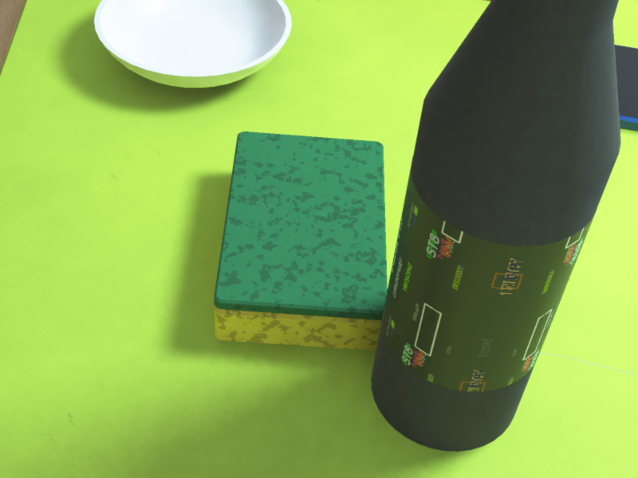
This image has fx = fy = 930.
farther from viewpoint the bowl @ column 193, row 37 vs the spot at column 360, row 258: The bowl @ column 193, row 37.
estimated 3D distance, the bowl @ column 193, row 37 to the sponge @ column 303, row 243: 19.4 cm.
camera-to-sponge @ column 303, row 243 distance: 39.2 cm.
range to the spot at column 7, row 160: 45.4 cm.
measured distance the spot at column 369, row 232 to the spot at column 360, row 258: 1.6 cm.
farthest of the spot at column 460, row 299 and the spot at column 36, row 305: The spot at column 36, row 305.
estimated depth of the spot at column 369, row 232: 39.9 cm.
sensor-to-spot at column 96, row 294 distance: 39.9 cm.
